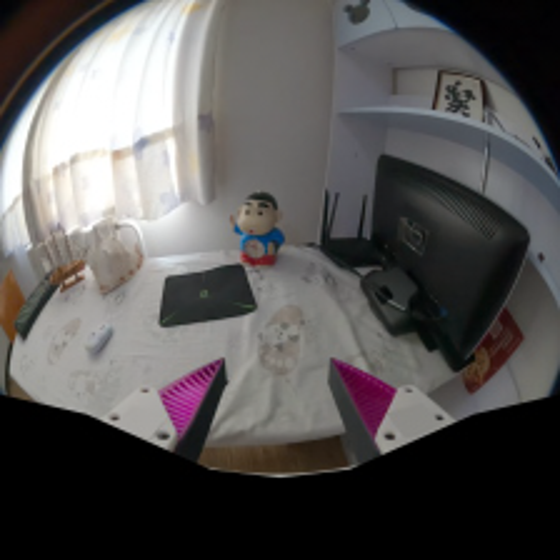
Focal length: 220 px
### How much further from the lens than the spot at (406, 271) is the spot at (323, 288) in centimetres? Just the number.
10.9

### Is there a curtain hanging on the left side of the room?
Yes, a pale, light-filled curtain hangs on the left.

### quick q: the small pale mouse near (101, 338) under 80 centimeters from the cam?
Yes

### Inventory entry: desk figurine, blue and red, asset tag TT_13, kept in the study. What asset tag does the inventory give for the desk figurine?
TT_13

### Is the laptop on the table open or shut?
The laptop looks shut, lying flat on the table.

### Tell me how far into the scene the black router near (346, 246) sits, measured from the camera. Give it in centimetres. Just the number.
76.4

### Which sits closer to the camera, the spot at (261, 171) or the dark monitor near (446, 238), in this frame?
dark monitor near (446, 238)

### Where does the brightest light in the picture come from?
The brightest light comes through the curtained window on the left.

